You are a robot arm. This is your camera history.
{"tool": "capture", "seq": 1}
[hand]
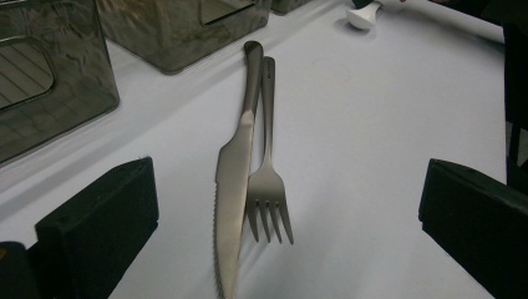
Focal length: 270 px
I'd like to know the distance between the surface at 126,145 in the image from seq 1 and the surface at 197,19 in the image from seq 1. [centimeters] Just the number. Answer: 11.2
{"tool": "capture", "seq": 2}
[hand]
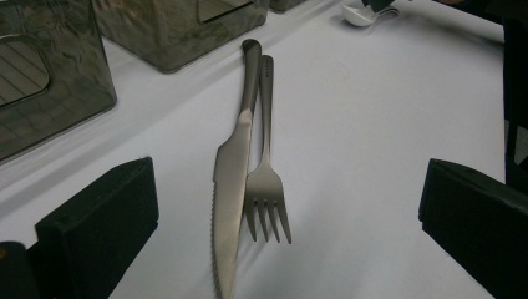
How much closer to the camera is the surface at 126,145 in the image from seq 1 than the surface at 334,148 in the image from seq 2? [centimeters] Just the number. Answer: 2.9
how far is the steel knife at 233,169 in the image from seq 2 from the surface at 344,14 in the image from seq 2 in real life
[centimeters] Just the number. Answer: 27.6
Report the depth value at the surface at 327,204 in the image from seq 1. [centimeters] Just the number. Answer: 17.0
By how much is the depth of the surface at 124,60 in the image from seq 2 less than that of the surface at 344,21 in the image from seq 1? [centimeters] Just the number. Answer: 13.2
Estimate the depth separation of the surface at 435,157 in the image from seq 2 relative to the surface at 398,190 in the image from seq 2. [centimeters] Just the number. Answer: 3.1
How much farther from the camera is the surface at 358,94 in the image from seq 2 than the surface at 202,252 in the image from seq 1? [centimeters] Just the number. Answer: 11.3
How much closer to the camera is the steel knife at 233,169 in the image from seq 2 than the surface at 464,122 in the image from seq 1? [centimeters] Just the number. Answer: 8.4
